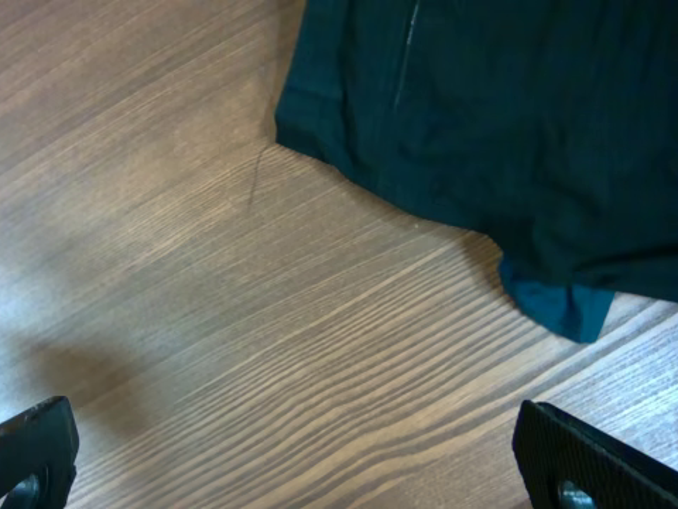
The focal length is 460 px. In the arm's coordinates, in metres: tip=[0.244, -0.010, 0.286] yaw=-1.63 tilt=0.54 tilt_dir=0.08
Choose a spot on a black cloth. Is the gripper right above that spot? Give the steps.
Black cloth: at (537, 127)
Where the gripper would land: (335, 332)
Offset right in the image ≈ 0.141 m
Offset up in the image ≈ 0.146 m
Image right, in the arm's axes = (cos(yaw), sin(yaw)) = (cos(-1.63), sin(-1.63)) = (-0.059, -0.998)
Image up, in the arm's axes = (-sin(yaw), cos(yaw)) = (0.998, -0.059)
Move = offset right × image right + offset up × image up = 0.141 × (-0.059, -0.998) + 0.146 × (0.998, -0.059) = (0.137, -0.149) m
New position = tip + move = (0.244, -0.010) + (0.137, -0.149) = (0.381, -0.159) m
Distance to move = √(0.137² + (-0.149)²) = 0.202 m
Lined up (within 0.02 m)? 0.202 ≥ 0.02, so no
